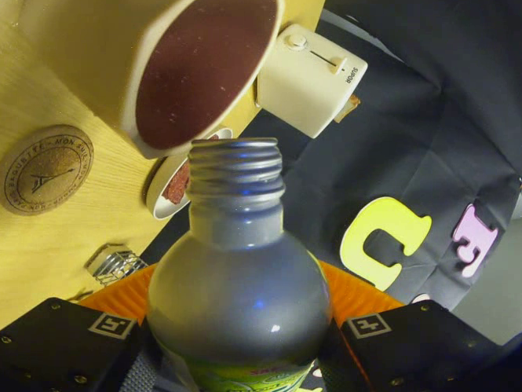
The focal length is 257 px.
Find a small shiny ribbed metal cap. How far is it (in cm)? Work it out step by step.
Pixel: (237, 170)
Edge pixels: (190, 173), (280, 173)
Apparent size = 280 − 190 = 90 px
Physical size ≈ 2.9 cm
Depth = focal length × physical size / apparent size = 257 × 2.9 / 90 = 8.3 cm
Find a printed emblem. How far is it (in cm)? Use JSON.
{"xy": [44, 170], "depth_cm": 16.3}
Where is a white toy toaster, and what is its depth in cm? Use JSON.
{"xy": [310, 78], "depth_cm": 37.4}
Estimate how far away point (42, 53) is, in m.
0.107
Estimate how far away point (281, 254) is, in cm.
7.9
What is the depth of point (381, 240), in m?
0.676
